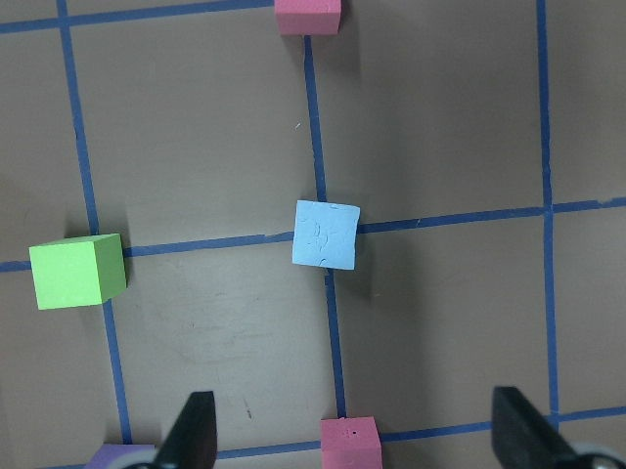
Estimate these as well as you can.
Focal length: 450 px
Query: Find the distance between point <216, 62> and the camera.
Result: 18.1 inches
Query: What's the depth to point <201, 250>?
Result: 18.9 inches
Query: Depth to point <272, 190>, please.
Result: 18.7 inches
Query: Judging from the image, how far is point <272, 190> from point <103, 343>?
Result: 9.7 inches
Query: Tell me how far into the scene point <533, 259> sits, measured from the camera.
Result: 19.4 inches
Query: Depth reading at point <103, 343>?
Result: 19.3 inches
